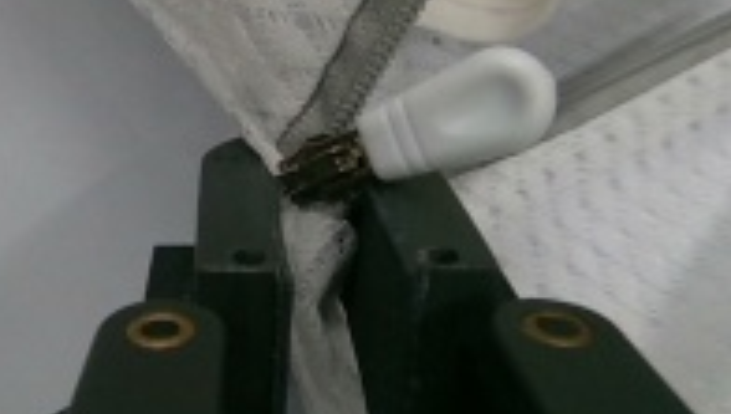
| the point at 393,192 depth from viewpoint | 9 cm |
| Euclidean the point at 132,382–the point at 330,210 | 4 cm |
| d(the point at 393,192, the point at 662,386) | 4 cm |
| the point at 330,210 range from camera | 10 cm |
| the point at 42,95 camera range | 13 cm |
| range to the point at 576,274 | 11 cm |
| measured depth of the point at 408,143 | 9 cm |
